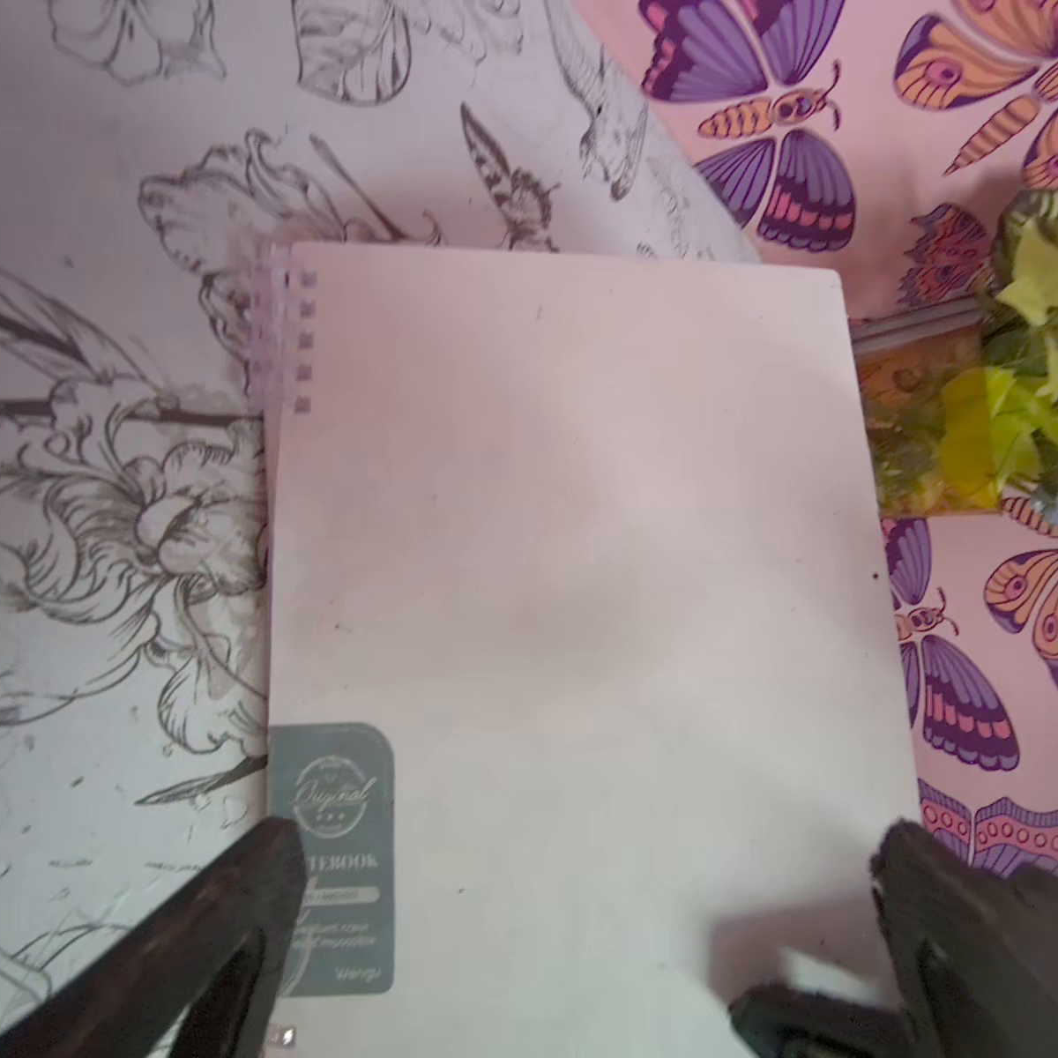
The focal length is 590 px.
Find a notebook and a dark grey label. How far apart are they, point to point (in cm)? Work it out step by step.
Notebook: at (595, 769), depth ~ 17.1 cm
Dark grey label: at (331, 762), depth ~ 16.5 cm
Gap in the image plane ~ 7.3 cm
Depth gap = 17.1 - 16.5 = 0.6 cm
Total distance = sqrt(gap in the image plane**2 + depth gap**2) = sqrt(7.3**2 + 0.6**2) = 7.3 cm
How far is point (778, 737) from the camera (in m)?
0.179
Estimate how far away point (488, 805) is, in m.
0.167
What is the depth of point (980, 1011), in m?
0.077
